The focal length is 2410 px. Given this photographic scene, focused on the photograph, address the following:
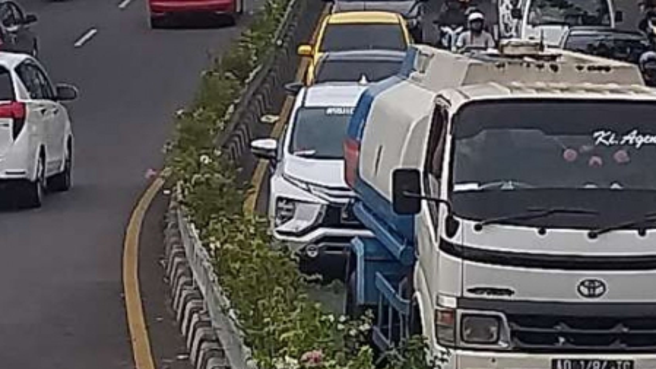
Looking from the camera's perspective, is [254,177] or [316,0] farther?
[316,0]

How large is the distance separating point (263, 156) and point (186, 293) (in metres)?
6.31

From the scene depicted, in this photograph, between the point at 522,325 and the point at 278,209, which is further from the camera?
the point at 278,209

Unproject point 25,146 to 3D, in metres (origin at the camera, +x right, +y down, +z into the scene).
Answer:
(-3.45, -0.43, 27.62)

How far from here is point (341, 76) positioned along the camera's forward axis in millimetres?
30948

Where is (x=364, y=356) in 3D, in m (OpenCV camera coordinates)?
(0.17, 0.78, 10.94)

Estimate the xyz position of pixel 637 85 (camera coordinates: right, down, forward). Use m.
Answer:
(1.91, -0.61, 14.89)

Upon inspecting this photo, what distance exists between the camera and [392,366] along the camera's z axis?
510 inches

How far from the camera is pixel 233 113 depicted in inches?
1204

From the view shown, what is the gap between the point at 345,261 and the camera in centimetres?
2073

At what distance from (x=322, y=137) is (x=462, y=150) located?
9.41m

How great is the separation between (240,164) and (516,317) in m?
17.3

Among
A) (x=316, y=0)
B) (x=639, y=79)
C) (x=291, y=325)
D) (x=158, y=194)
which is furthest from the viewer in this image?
(x=316, y=0)

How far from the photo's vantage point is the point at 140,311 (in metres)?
19.5

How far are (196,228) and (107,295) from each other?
190 centimetres

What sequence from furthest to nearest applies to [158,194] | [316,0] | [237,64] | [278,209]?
1. [316,0]
2. [237,64]
3. [158,194]
4. [278,209]

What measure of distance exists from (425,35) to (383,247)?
3081cm

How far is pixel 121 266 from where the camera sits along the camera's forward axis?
22.5 meters

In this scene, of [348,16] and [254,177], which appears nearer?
[254,177]

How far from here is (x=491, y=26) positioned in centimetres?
4858

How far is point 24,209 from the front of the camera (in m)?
27.9

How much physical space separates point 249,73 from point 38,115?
23.4 feet

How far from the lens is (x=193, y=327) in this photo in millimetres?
16755
